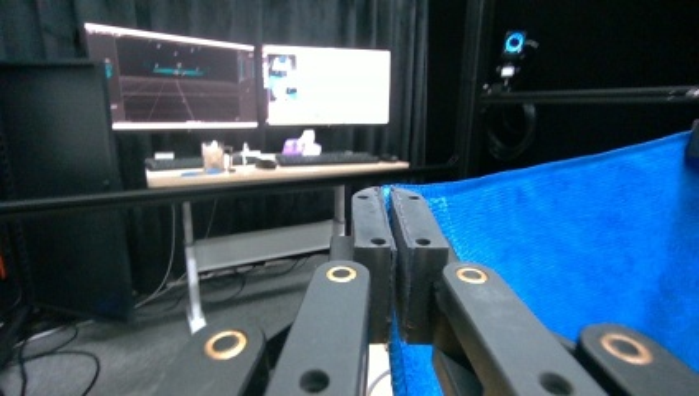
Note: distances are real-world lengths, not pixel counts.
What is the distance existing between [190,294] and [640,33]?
1858 millimetres

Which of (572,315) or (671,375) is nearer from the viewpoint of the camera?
(671,375)

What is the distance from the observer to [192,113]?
143.5cm

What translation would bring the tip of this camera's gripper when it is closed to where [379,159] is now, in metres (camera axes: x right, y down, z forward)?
(0.126, -0.185, 1.513)

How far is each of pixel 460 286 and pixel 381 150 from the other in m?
2.426

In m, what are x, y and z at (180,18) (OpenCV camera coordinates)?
(-0.818, -0.867, 1.716)

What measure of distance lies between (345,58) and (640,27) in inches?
42.87

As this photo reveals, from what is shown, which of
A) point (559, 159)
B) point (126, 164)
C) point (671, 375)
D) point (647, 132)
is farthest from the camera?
point (126, 164)

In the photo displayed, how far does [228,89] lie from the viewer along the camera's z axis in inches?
59.43

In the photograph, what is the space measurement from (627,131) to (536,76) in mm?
375

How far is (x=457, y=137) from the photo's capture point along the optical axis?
1538 millimetres

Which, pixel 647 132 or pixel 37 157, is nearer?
pixel 647 132

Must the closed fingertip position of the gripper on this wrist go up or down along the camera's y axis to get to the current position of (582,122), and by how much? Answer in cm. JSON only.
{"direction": "up", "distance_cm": 26.8}

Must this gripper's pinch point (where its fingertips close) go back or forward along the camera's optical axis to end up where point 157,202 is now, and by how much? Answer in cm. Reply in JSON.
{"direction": "forward", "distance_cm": 83.5}

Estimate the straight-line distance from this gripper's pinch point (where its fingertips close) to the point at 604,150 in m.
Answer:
1.358

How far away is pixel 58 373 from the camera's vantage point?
4.281ft

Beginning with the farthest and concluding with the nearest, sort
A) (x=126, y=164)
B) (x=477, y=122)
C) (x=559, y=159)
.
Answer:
(x=126, y=164) → (x=477, y=122) → (x=559, y=159)

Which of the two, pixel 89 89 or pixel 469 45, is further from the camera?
pixel 469 45

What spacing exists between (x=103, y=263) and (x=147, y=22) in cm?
110.6

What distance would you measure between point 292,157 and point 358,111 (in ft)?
1.531

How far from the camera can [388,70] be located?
69.19 inches

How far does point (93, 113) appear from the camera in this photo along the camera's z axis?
1213 mm

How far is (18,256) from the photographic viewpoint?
1486mm

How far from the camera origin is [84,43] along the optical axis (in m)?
1.201

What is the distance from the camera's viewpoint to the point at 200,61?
1.425 meters

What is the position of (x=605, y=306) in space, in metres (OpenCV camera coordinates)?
(0.142, 0.060, 0.197)

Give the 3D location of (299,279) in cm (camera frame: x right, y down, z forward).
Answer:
(-29.1, 46.5, 205.3)
